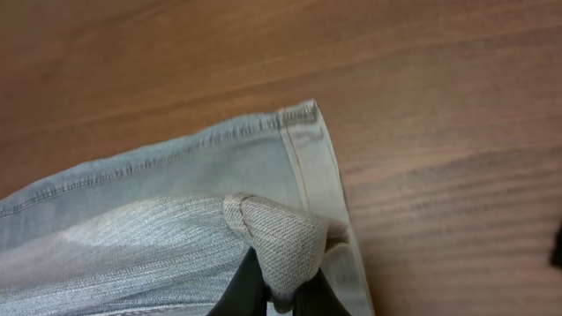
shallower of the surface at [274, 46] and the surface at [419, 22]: The surface at [419, 22].
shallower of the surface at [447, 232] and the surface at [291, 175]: The surface at [447, 232].
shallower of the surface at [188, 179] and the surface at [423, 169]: The surface at [423, 169].
